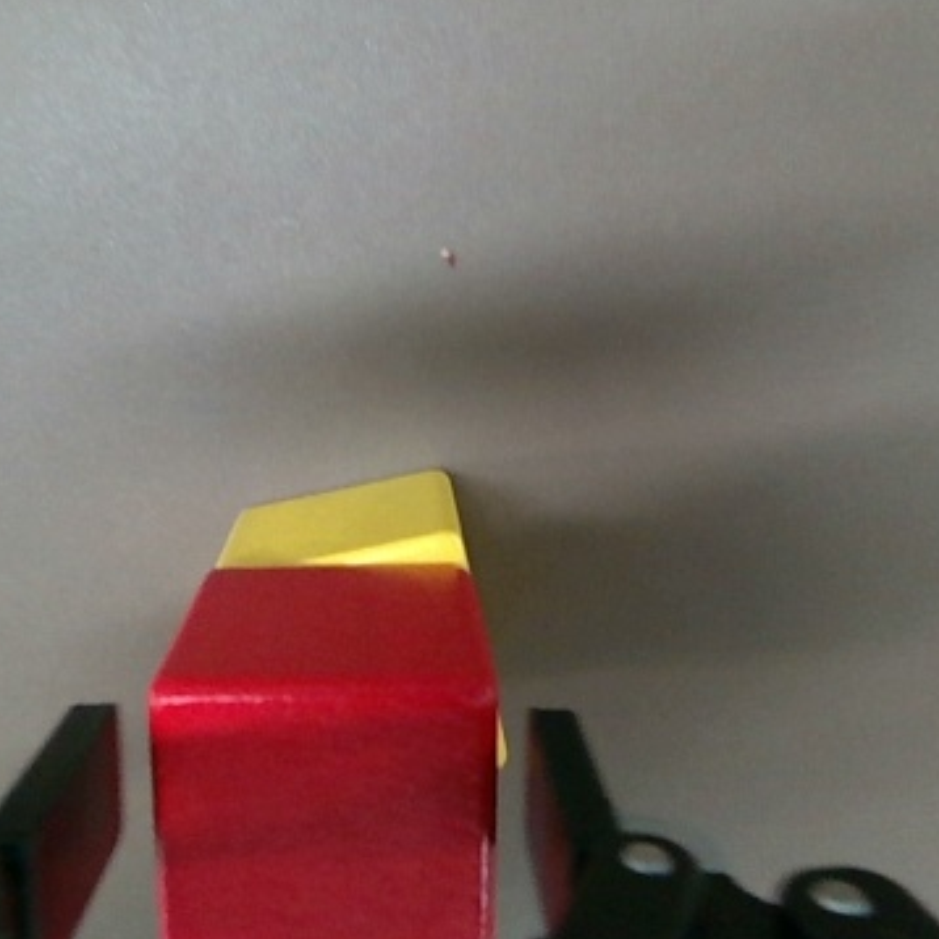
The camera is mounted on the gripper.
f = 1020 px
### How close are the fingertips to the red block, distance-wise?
1.2 inches

